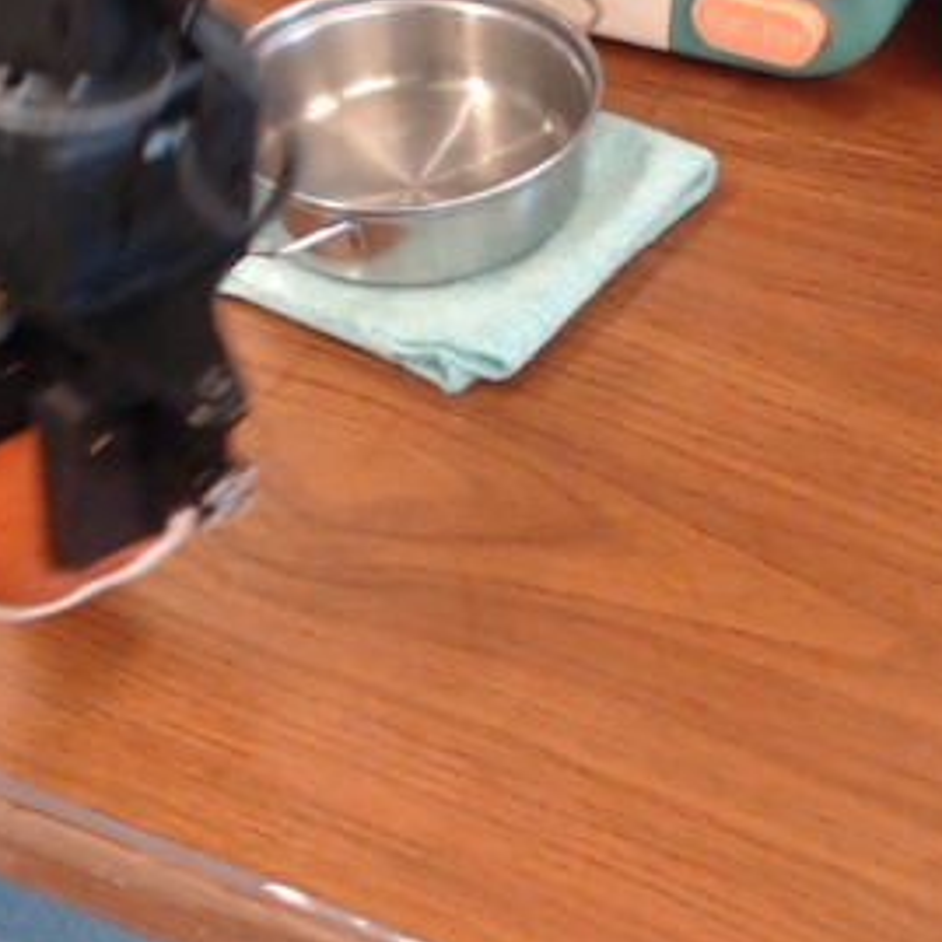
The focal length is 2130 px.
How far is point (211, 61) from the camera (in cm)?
37.5
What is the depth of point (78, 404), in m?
0.390
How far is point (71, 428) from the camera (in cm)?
38.9
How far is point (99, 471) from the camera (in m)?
0.392
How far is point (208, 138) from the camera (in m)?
0.384
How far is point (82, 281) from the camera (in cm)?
38.2
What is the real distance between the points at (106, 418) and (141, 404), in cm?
0.7
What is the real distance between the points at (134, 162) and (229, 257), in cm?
3.5
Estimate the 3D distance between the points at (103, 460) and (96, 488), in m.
0.007
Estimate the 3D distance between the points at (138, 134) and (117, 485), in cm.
6.7
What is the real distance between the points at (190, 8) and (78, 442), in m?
0.082
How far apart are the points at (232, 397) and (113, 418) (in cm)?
2.7
